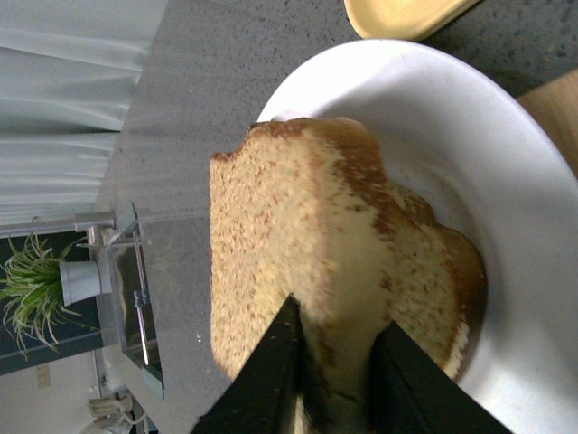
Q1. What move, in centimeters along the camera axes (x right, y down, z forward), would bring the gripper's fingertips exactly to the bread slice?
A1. [-0.3, -2.2, -1.7]

